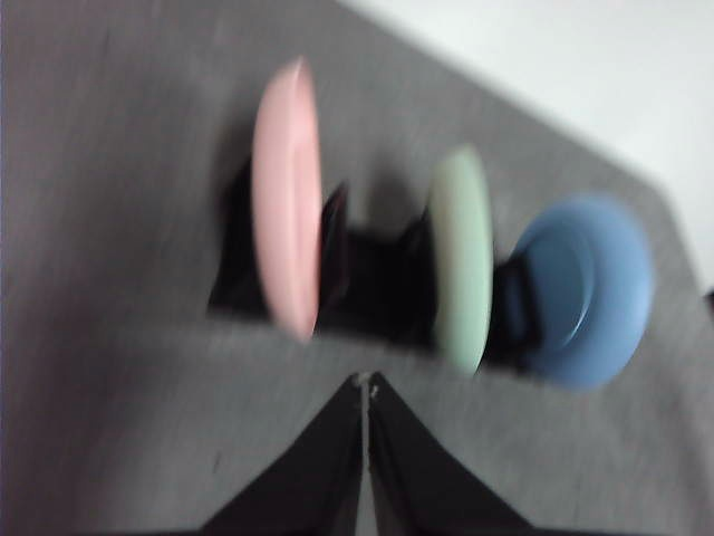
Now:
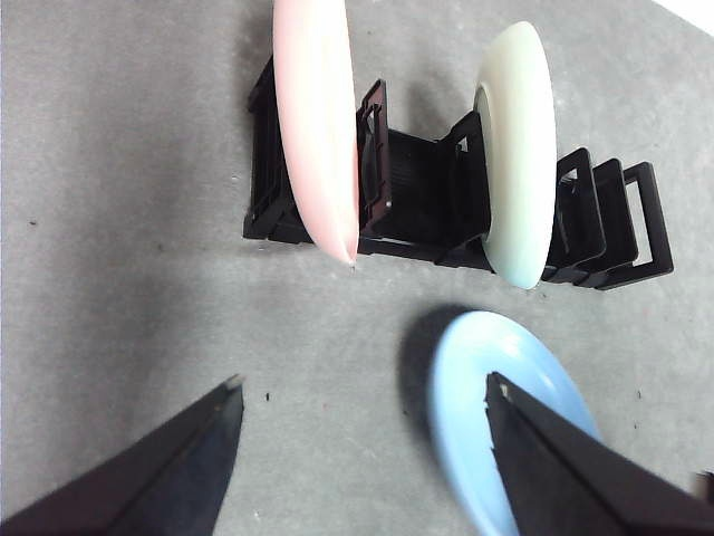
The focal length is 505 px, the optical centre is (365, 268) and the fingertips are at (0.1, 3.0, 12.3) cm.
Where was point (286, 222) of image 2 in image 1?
[249, 299]
